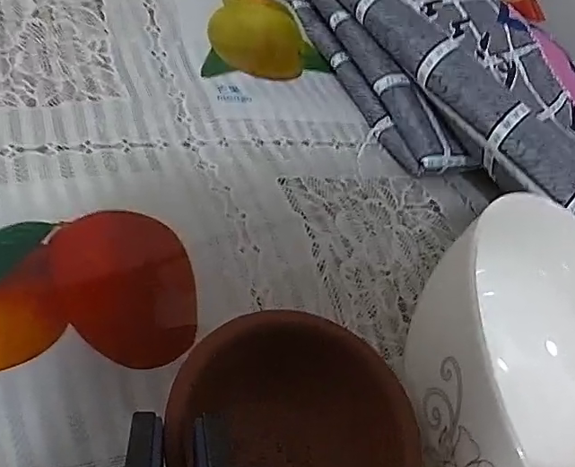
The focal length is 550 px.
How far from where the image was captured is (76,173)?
17.1 centimetres

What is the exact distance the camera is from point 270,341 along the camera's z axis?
0.126 meters

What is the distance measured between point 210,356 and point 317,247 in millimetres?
90

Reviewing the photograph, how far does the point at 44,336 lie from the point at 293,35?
0.658 ft

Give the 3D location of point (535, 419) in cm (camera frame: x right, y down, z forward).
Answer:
(10.7, 7.3, 20.5)

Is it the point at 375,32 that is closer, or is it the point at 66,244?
the point at 66,244

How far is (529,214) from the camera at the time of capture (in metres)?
0.183

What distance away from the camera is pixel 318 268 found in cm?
19.4

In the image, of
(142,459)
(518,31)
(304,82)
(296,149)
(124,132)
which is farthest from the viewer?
(518,31)

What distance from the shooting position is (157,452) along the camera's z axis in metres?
0.093

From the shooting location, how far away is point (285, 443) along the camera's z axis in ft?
0.410

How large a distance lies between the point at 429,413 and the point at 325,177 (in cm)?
10.7

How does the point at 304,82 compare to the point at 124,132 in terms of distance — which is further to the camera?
the point at 304,82

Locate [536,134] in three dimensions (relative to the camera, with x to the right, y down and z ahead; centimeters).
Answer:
(10.6, -4.2, 21.3)

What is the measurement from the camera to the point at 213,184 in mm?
194

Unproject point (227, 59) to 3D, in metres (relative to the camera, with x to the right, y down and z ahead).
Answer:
(-0.025, -0.079, 0.242)

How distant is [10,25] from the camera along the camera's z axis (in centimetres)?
19.6

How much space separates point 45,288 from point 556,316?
186 millimetres

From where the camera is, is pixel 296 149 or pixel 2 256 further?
pixel 296 149

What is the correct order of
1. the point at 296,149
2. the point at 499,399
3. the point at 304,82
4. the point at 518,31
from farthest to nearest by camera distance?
1. the point at 518,31
2. the point at 304,82
3. the point at 296,149
4. the point at 499,399

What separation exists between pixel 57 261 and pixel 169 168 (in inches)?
2.23

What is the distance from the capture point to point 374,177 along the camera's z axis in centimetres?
23.6

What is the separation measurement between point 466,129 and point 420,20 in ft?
0.185
